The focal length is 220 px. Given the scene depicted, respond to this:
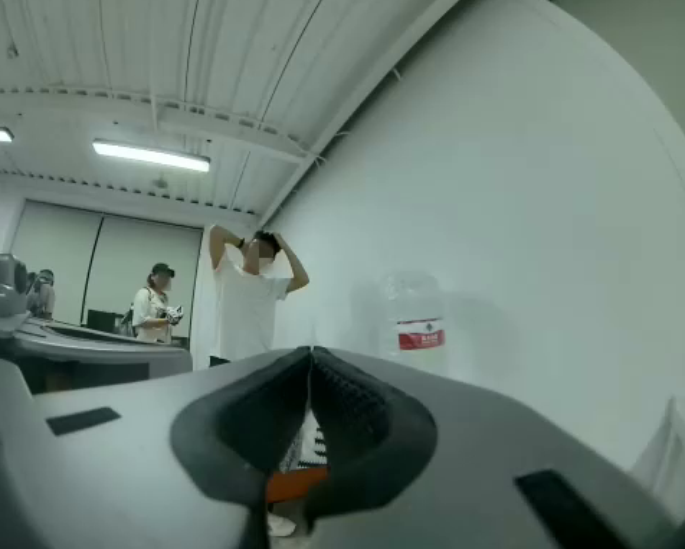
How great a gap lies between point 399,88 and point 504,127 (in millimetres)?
840

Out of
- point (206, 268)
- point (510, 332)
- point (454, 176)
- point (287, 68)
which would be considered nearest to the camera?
point (510, 332)

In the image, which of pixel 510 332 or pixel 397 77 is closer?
pixel 510 332

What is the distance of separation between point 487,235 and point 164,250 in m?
3.712

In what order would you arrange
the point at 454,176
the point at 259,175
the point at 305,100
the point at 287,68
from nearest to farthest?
the point at 454,176
the point at 287,68
the point at 305,100
the point at 259,175

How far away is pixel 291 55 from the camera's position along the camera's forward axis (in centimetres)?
99.1

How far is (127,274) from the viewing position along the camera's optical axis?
2306 millimetres

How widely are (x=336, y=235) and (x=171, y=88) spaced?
1.813 metres

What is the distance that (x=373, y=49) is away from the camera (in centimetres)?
99.7

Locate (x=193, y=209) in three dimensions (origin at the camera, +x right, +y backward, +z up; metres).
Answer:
(-2.248, -2.729, 0.928)

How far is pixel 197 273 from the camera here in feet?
9.011

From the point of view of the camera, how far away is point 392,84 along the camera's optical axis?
1.181m

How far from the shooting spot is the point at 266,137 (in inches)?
65.11

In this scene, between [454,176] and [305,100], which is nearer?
[454,176]

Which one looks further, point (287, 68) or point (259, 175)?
point (259, 175)

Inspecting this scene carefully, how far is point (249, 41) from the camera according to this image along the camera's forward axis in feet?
2.710

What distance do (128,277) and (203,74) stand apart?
115.80 inches

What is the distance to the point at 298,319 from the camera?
217.8 cm

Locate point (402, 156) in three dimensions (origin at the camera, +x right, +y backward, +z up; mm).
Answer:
(369, -1155, 685)

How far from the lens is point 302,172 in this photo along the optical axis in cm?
206.2

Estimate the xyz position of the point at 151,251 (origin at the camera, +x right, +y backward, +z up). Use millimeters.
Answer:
(-2815, -2516, 249)

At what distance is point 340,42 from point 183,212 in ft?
9.885

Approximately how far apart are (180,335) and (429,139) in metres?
3.658
